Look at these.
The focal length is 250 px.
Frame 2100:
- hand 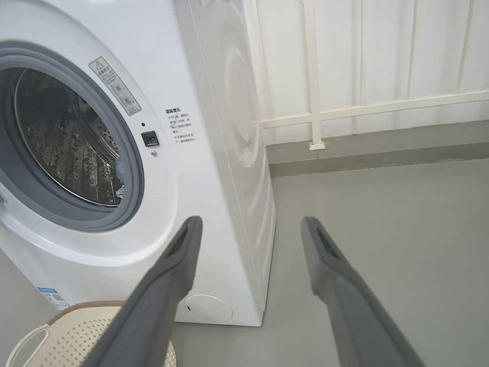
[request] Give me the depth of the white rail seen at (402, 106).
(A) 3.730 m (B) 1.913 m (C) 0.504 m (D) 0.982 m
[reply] (D)
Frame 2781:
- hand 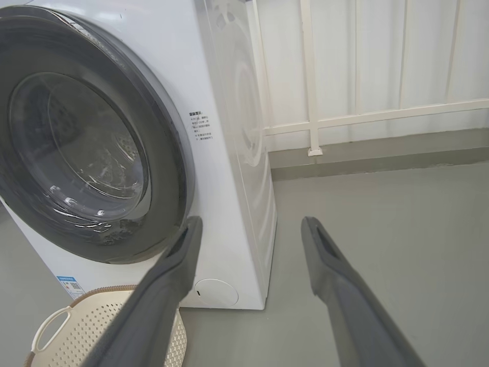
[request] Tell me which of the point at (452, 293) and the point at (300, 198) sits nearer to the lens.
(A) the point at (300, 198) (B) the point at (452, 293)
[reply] (B)
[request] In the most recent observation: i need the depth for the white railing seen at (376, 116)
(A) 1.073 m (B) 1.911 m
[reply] (A)
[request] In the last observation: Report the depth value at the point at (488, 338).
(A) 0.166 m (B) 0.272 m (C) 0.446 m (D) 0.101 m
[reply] (C)
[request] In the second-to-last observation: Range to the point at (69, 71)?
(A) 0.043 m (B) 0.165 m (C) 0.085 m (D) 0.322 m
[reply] (D)
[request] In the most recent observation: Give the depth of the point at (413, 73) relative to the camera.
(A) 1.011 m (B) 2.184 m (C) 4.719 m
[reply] (A)
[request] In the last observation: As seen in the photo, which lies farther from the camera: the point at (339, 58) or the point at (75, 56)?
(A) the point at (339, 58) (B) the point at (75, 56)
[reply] (A)
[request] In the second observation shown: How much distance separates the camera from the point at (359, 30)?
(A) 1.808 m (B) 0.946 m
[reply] (B)
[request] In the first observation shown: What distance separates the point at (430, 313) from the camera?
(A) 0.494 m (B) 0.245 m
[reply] (A)
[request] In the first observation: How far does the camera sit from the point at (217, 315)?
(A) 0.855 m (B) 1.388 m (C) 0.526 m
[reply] (C)
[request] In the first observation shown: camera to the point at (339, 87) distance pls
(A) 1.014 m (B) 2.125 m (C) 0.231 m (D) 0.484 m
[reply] (A)
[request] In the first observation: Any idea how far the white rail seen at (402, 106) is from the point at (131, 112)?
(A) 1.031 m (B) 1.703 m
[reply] (A)
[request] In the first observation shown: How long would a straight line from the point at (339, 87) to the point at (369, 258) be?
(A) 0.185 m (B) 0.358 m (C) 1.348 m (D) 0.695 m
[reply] (D)
